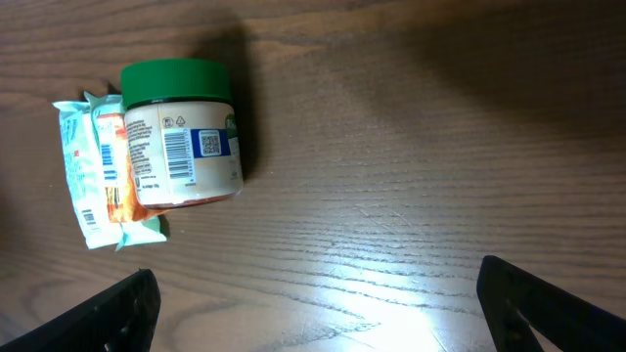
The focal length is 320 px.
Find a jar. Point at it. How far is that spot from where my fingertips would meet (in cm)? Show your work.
Where the fingertips would meet: at (309, 291), depth ≈ 9.5 cm
Jar: at (179, 118), depth ≈ 18.0 cm
Ahead = object depth - fingertip depth = 18.0 - 9.5 = 8.5 cm
Right of the fingertips ≈ -7.4 cm
Down from the fingertips ≈ -6.7 cm
Distance = √(ahead² + right² + down²) = √(8.5² + (-7.4)² + (-6.7)²) = 13.1 cm
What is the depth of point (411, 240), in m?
0.196
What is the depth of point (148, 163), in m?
0.179
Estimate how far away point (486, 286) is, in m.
0.091
